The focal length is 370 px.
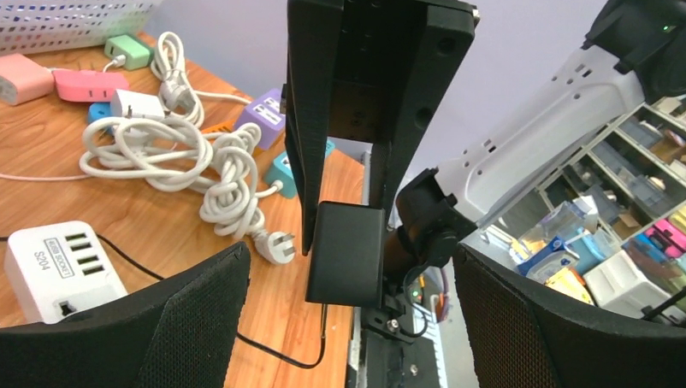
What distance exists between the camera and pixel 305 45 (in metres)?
0.150

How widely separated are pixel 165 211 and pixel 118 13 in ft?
0.899

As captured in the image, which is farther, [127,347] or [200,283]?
[200,283]

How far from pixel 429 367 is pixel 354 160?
383mm

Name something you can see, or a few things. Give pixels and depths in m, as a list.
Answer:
- plug [345, 253]: 0.155 m
- white USB charger [59, 270]: 0.249 m

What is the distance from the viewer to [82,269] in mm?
258

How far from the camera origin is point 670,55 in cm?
29.2

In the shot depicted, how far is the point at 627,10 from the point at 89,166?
507mm

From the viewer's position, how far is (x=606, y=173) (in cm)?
408.8

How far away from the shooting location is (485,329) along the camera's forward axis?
0.109 metres

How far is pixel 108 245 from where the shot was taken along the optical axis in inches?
12.31

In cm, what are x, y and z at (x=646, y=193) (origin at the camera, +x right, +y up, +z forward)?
(308.7, 0.5, 364.8)

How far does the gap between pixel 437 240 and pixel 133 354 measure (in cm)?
35.0

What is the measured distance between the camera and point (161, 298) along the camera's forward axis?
8.8 cm

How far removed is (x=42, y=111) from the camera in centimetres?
37.4

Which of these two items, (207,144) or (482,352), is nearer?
(482,352)

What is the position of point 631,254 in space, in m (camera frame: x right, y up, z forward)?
(2.672, -0.558, 3.309)

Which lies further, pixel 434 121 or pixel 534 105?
pixel 434 121
